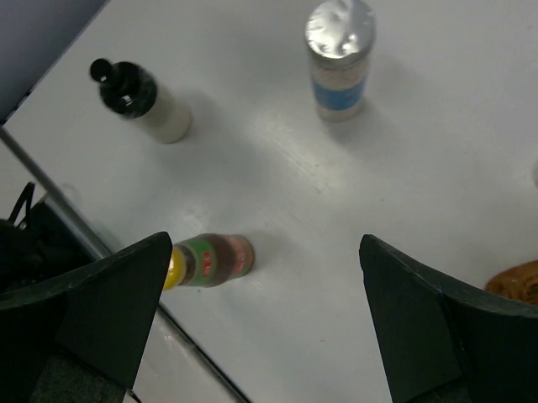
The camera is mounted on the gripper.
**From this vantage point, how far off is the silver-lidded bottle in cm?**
roughly 26.3 cm

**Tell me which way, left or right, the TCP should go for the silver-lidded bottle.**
right

